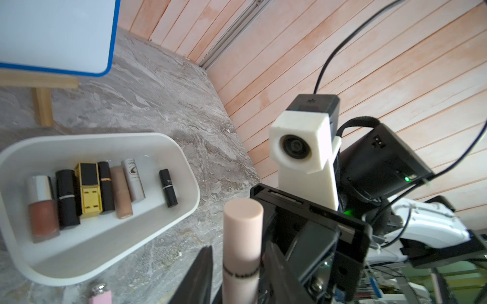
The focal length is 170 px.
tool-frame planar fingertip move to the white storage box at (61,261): 22 centimeters left and 12 centimeters down
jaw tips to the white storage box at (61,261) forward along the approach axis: 7 centimeters
